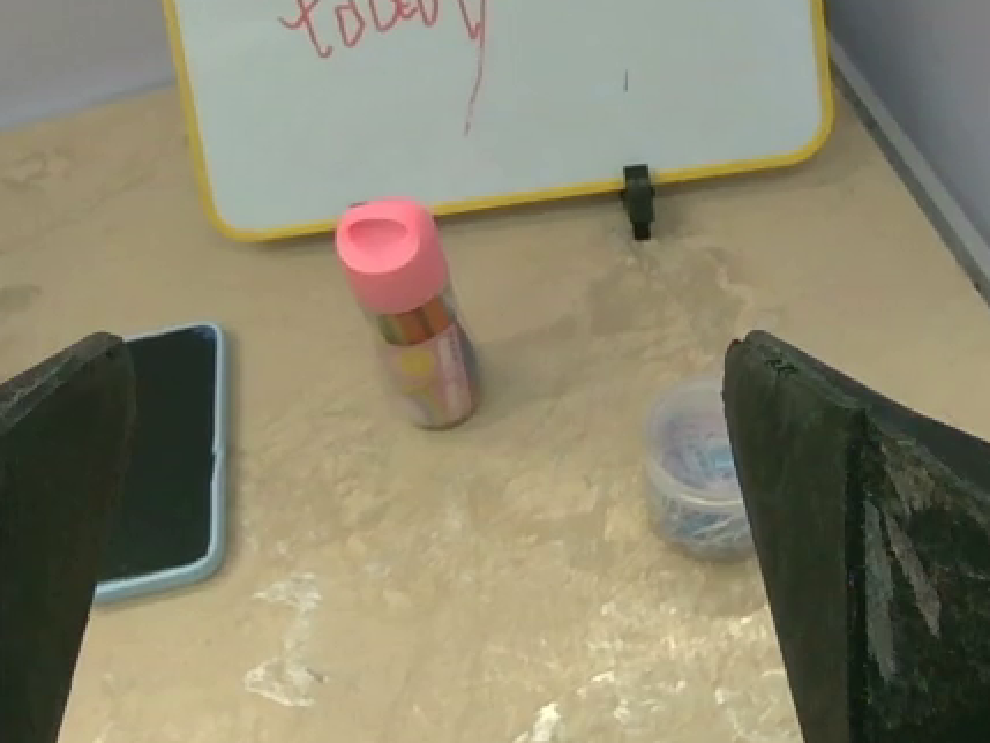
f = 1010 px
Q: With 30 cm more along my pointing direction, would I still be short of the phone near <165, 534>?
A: No
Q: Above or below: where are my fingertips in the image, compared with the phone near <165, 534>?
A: Above
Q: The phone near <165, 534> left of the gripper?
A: Yes
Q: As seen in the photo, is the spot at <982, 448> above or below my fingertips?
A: Below
